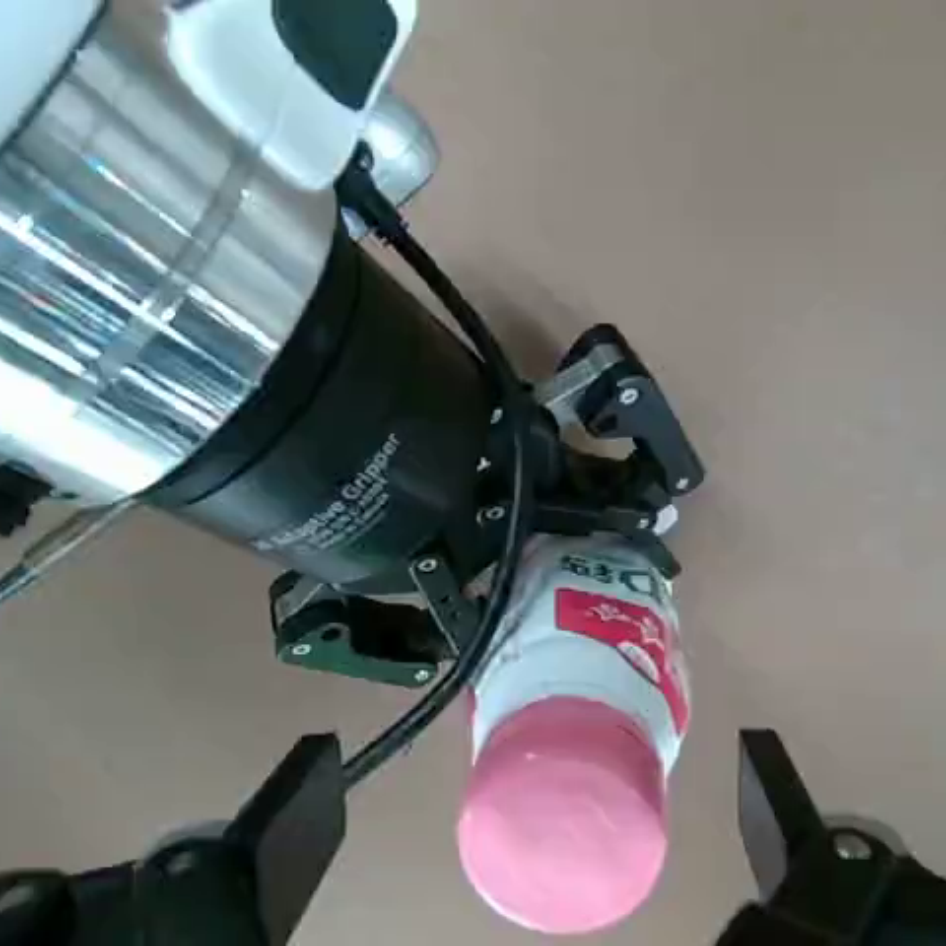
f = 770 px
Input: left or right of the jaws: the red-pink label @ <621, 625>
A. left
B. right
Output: B
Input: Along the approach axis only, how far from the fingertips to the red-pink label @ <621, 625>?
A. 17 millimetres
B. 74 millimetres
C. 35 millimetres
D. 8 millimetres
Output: C
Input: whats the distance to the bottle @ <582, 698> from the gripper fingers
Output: 12 millimetres.
